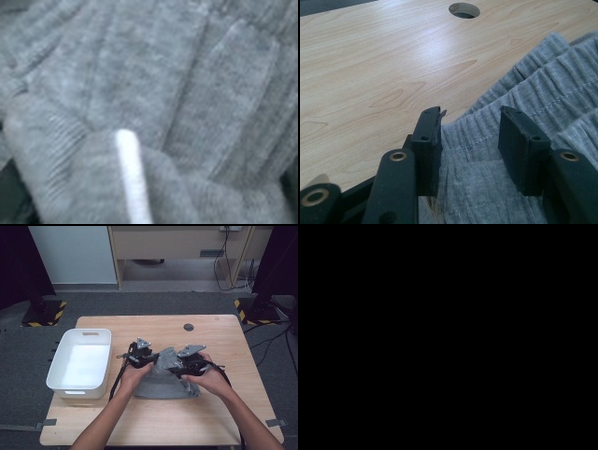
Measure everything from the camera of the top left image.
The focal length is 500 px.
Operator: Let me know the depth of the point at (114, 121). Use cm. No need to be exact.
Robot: 9cm
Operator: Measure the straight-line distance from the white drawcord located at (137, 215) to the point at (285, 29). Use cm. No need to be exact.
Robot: 4cm
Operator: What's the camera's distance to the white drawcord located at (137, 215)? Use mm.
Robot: 76mm
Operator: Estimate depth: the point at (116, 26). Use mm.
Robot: 89mm
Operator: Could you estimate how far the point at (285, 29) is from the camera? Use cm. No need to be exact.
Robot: 8cm
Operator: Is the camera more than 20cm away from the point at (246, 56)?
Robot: no
